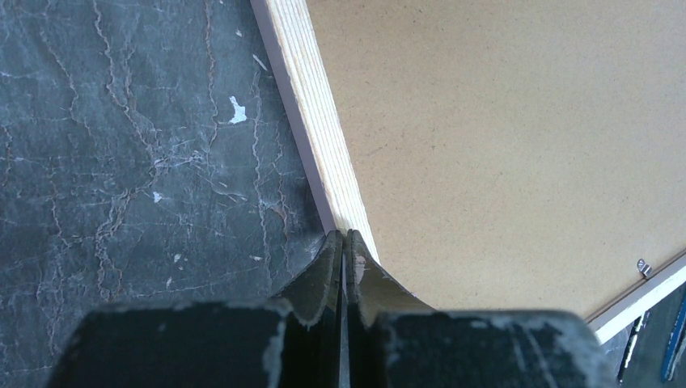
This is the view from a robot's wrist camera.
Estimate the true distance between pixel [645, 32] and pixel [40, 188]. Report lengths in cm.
34.1

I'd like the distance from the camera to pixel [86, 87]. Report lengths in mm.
122

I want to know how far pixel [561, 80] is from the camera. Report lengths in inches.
8.1

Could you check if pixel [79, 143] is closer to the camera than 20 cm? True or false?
True

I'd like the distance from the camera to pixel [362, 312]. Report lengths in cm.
6.8

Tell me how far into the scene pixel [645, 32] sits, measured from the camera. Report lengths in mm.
230

